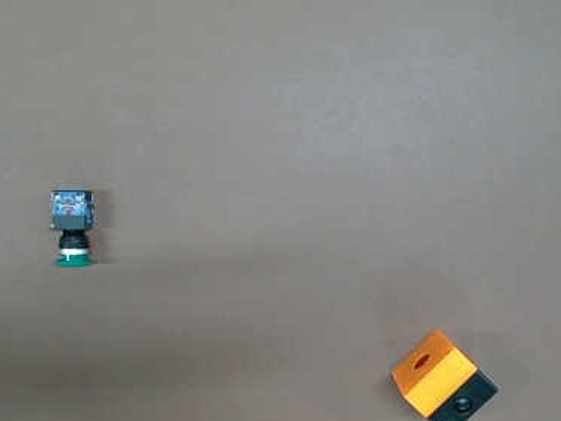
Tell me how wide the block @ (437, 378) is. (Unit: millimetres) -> Around 91mm.
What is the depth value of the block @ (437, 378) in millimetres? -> Around 577mm.
